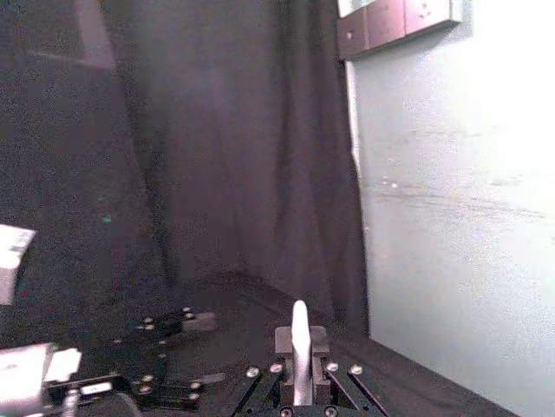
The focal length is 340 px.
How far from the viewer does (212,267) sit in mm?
845

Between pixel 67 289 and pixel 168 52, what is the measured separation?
535 mm

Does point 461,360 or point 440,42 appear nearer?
point 440,42

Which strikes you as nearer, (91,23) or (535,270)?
(535,270)

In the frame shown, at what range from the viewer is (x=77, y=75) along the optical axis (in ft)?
2.104

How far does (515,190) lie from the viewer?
0.583 m

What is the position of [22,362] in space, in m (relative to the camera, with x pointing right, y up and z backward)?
(-0.218, -0.132, -0.291)

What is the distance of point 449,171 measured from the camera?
0.672 metres

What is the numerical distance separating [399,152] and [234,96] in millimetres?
391

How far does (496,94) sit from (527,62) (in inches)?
2.37

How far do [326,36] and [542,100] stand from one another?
0.455 m

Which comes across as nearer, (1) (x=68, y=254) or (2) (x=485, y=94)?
(2) (x=485, y=94)

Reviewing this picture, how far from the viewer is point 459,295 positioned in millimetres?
706

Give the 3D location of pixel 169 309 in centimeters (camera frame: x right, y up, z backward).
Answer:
(-21.9, -20.5, -69.4)

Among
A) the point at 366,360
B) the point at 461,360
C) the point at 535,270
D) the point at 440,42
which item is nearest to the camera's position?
the point at 366,360

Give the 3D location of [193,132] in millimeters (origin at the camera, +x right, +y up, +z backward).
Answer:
(-186, 171, -764)

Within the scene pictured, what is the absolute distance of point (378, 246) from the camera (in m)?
0.860

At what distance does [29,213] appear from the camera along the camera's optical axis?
0.645 metres

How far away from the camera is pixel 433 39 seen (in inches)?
25.41

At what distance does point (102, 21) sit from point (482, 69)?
70.1 cm

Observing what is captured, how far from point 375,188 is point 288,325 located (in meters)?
0.418

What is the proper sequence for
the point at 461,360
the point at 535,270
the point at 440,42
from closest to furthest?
the point at 535,270 < the point at 440,42 < the point at 461,360

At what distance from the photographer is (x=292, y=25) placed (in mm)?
782
